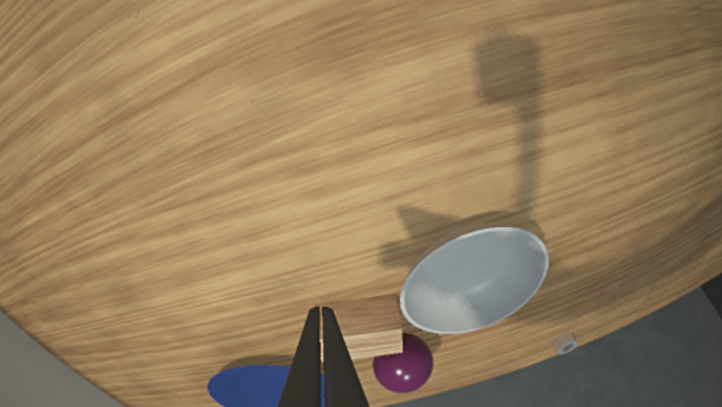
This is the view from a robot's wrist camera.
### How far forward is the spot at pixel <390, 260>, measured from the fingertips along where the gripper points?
roughly 11.2 centimeters

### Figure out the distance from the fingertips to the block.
roughly 16.2 centimeters

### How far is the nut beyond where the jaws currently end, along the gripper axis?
roughly 9.7 centimeters

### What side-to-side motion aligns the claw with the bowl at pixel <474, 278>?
12.8 centimeters right

